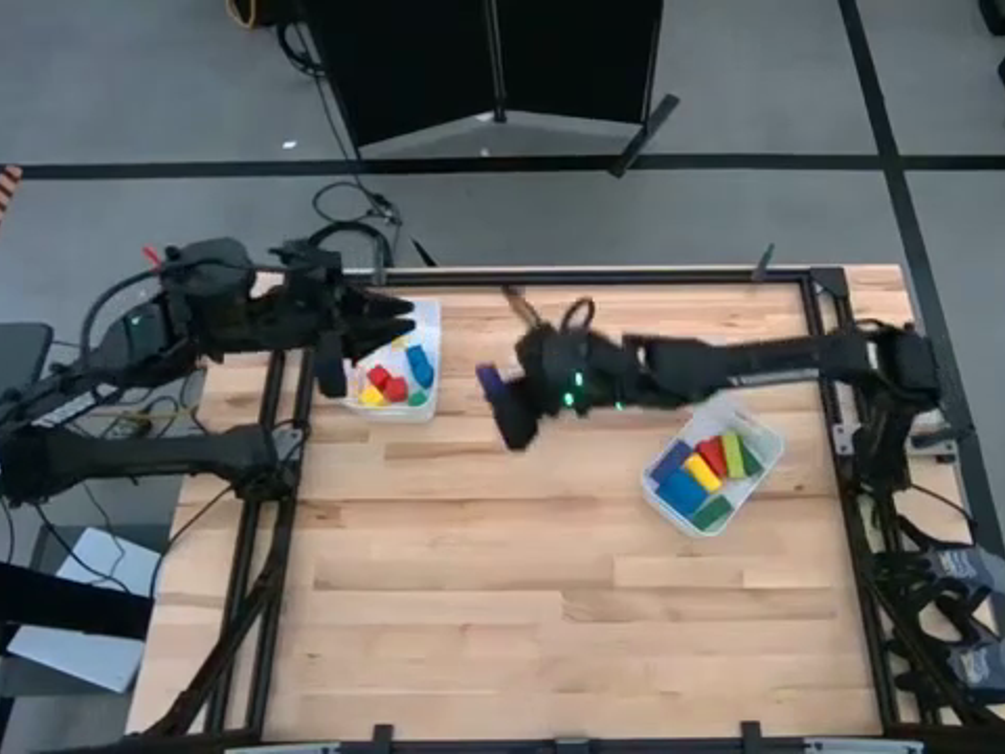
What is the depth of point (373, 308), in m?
0.73
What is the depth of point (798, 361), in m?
0.68
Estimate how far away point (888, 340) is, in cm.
71.8
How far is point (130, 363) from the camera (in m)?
0.63
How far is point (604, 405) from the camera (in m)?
0.77
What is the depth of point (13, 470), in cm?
68.9
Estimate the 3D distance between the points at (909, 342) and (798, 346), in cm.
12.1
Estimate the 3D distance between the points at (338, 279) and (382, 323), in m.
0.10
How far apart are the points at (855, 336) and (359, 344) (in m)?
0.51
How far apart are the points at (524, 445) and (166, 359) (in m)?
0.37
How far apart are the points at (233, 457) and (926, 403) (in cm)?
84.1
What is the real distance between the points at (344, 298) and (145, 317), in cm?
18.6
